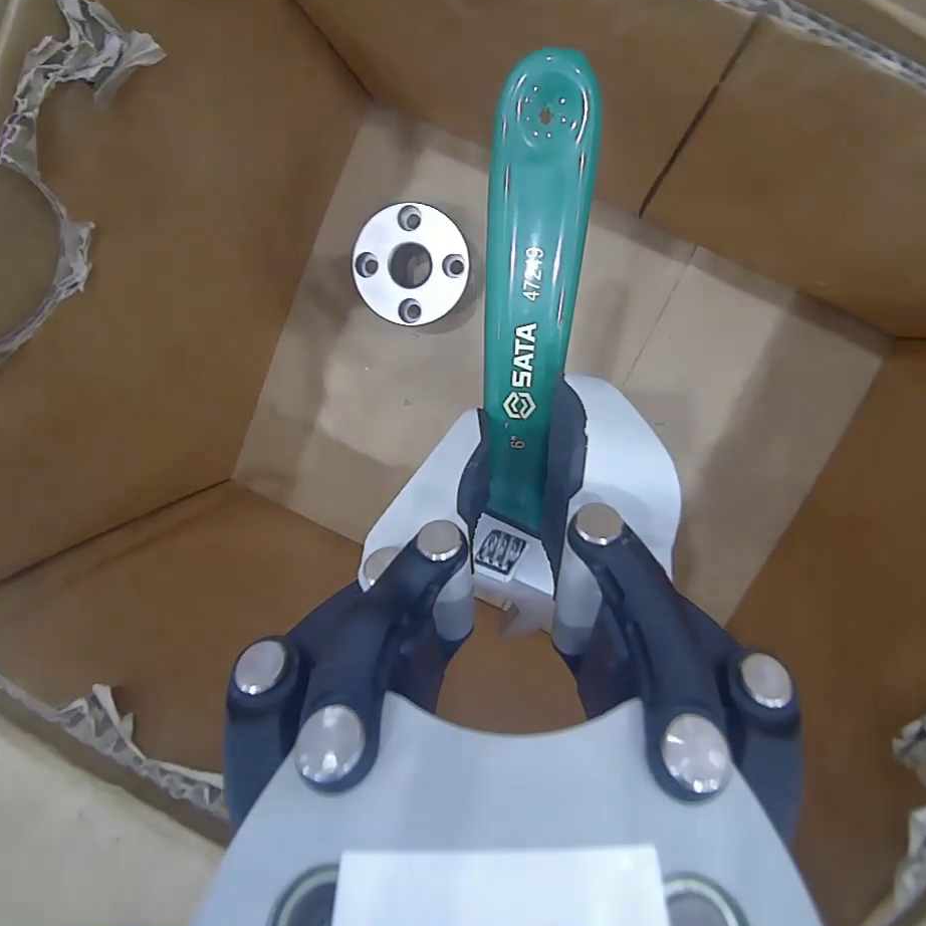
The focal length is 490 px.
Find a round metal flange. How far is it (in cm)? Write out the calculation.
Position in the image: (410, 264)
Edge pixels: (403, 204), (418, 325)
Size in the image = sqrt((418 - 403)^2 + (325 - 204)^2) = 122 px
Physical size ≈ 5.7 cm
Depth = focal length * physical size / size in the image = 490 * 5.7 / 122 = 22.9 cm
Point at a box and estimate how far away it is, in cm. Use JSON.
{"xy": [174, 419], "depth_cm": 21.6}
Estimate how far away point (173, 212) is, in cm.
16.6
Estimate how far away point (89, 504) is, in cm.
19.0
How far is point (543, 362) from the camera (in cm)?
12.0
